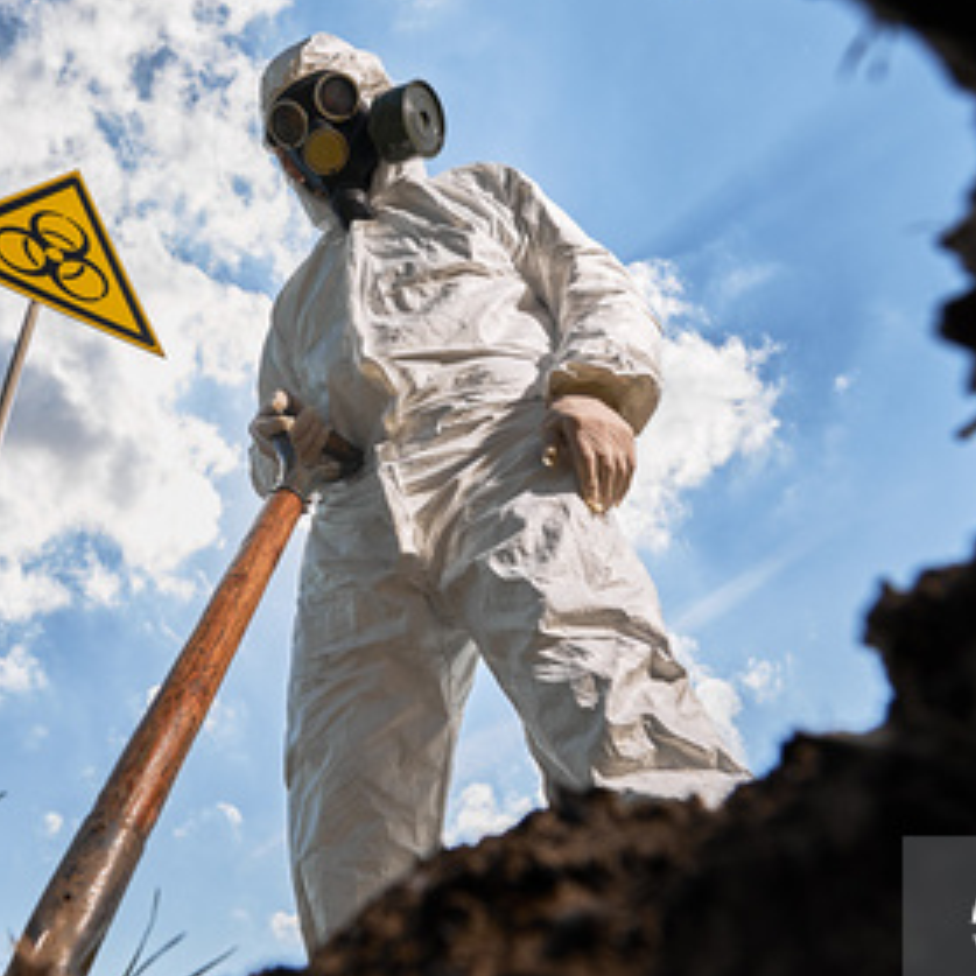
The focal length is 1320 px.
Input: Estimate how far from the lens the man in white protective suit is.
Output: 1.77 m.
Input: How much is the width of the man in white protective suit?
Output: 0.50 m.
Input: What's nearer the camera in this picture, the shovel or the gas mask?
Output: The shovel.
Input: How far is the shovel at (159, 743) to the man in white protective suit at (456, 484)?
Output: 0.52 m.
